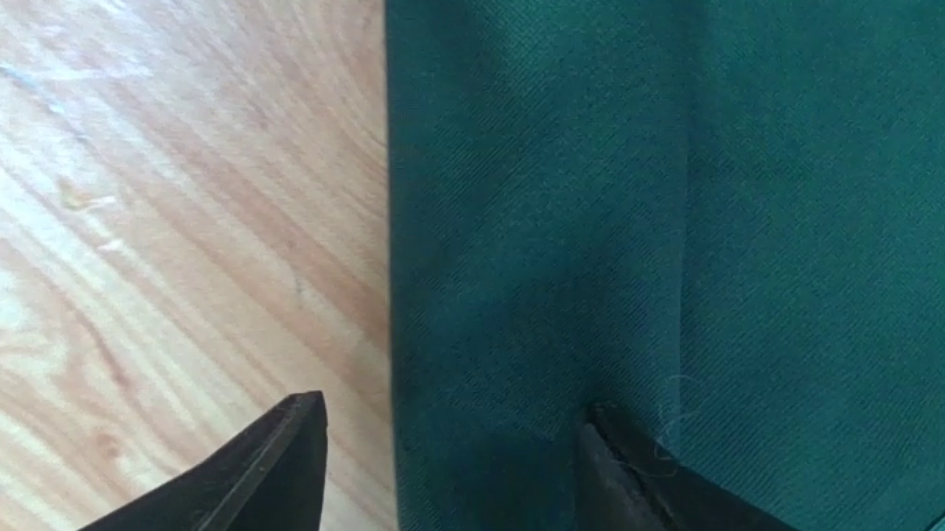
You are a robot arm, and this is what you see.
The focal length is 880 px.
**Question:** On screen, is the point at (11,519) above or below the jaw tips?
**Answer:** The point at (11,519) appears below the jaw tips in the image.

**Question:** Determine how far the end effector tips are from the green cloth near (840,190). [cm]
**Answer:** Distance is 9 cm.

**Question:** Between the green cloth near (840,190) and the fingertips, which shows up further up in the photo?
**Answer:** In the photo, the green cloth near (840,190) appears further up.

